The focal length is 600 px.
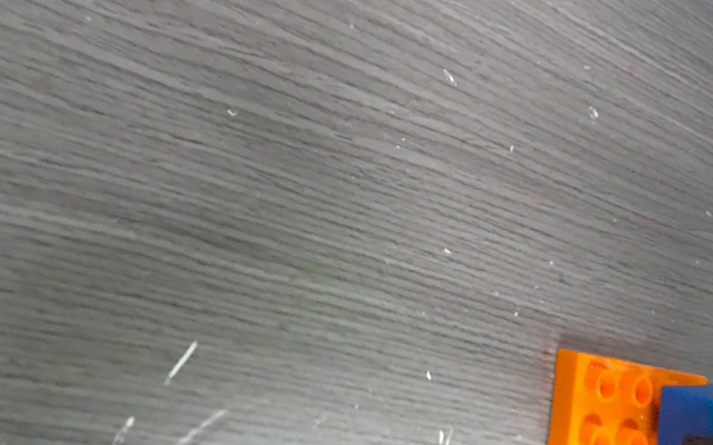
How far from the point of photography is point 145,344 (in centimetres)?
14.1

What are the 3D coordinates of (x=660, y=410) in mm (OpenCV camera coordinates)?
(97, 56, 196)

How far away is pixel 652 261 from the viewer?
22.2 cm

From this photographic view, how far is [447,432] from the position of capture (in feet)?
0.586

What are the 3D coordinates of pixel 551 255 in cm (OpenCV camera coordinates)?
(6.4, 1.0, 20.0)

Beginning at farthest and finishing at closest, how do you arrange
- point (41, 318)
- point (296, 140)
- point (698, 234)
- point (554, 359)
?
1. point (698, 234)
2. point (554, 359)
3. point (296, 140)
4. point (41, 318)

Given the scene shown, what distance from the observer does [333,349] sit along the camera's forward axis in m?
0.163

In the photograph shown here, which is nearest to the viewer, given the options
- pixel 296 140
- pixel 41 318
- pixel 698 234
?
pixel 41 318

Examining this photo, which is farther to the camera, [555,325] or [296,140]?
[555,325]

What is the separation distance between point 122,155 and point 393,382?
9.2cm

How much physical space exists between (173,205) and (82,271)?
0.024 metres

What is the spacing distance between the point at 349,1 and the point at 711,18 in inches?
6.65

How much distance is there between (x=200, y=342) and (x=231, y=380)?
1.2cm

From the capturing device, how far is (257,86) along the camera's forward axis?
6.11 inches

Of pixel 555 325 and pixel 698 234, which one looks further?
pixel 698 234

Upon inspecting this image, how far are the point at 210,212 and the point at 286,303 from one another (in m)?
0.030

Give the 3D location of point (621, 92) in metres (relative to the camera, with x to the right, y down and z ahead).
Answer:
(0.096, -0.045, 0.219)

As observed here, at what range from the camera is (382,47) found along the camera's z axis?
17.3 centimetres

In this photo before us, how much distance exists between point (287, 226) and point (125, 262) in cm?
4.1

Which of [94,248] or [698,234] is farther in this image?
[698,234]

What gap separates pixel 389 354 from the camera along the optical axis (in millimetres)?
171

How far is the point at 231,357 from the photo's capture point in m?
0.150

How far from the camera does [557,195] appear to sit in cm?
20.2
